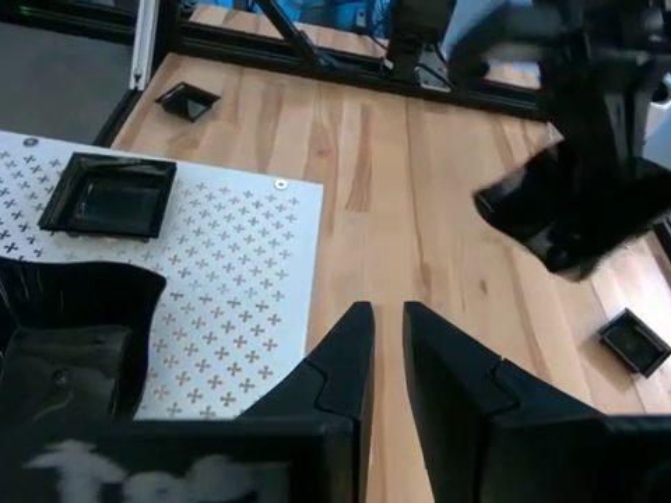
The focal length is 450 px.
1. How far does the camera sit from point (428, 164)? A rough figure will do.
~630 millimeters
2. Say the depth of point (517, 98). A rough figure will do.
~764 millimeters
3. Now find how far point (517, 98) is from point (428, 164). A rough figure will do.
~268 millimeters
4. Compute the depth of point (327, 234) in camera coordinates. A rough figure will do.
~517 millimeters
